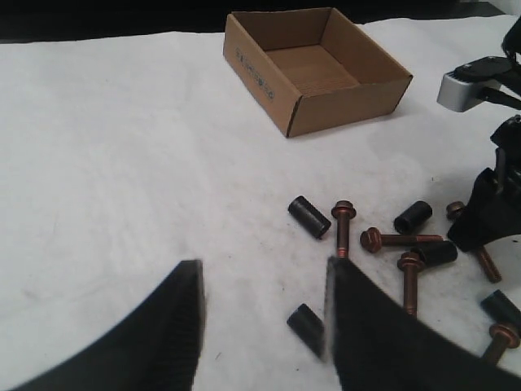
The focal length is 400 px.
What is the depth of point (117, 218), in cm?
30.2
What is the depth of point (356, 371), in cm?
9.0
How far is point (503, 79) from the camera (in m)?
0.262
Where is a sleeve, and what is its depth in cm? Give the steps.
Location: (308, 328)
Edge pixels: (294, 312), (323, 343)
Size in the image = √((323 - 294)² + (343 - 312)²) = 42 px
Real size ≈ 2.6 cm
Depth = focal length · real size / size in the image = 400 · 2.6 / 42 = 24.8 cm
